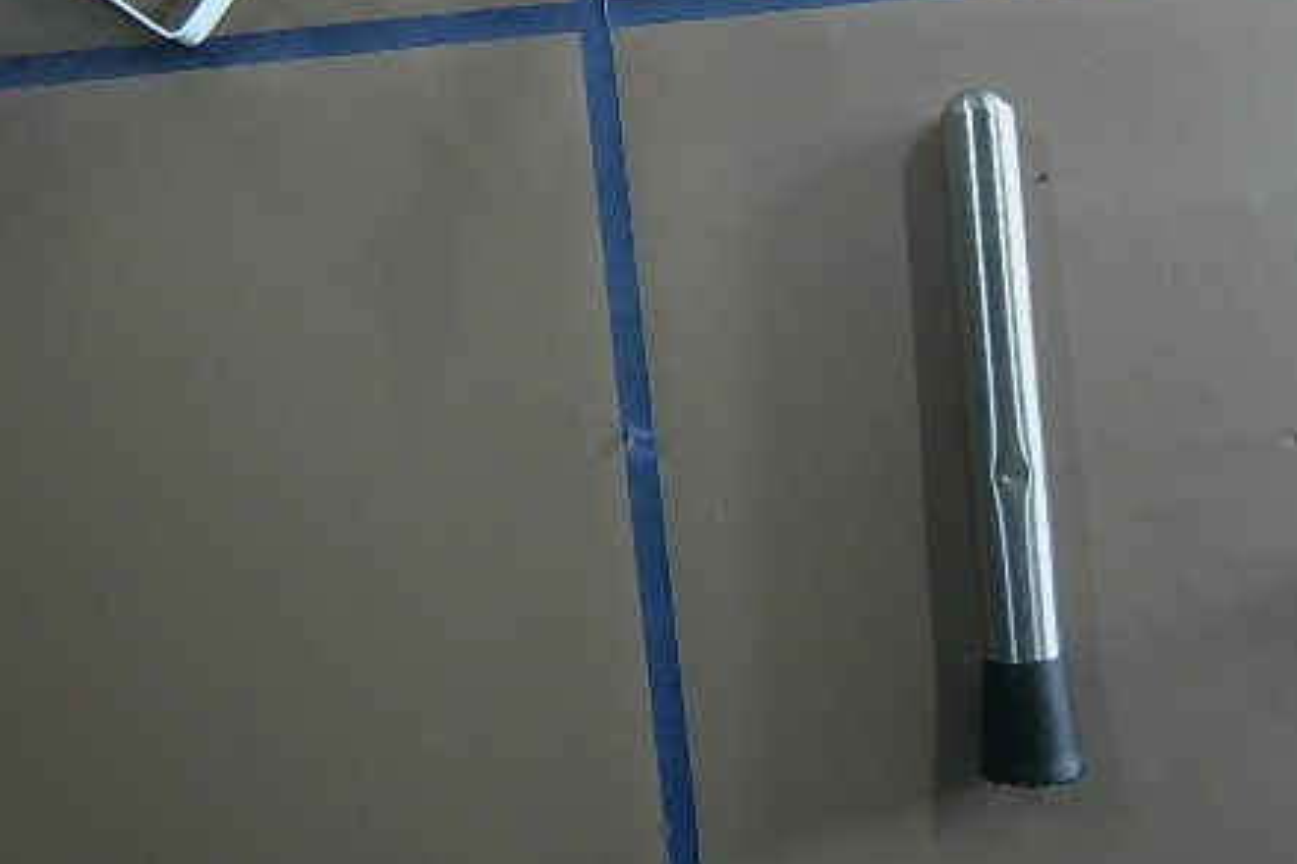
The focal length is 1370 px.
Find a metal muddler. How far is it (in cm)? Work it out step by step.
Pixel: (1030, 723)
Edges: (992, 92), (1034, 786)
Span in pixels = sqrt((1034 - 992)**2 + (786 - 92)**2) = 695 px
Physical span ~ 20.7 cm
Depth = focal length * physical span / span in pixels = 1370 * 20.7 / 695 = 40.8 cm
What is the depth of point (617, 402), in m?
0.425
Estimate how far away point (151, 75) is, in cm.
42.1
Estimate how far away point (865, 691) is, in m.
0.424
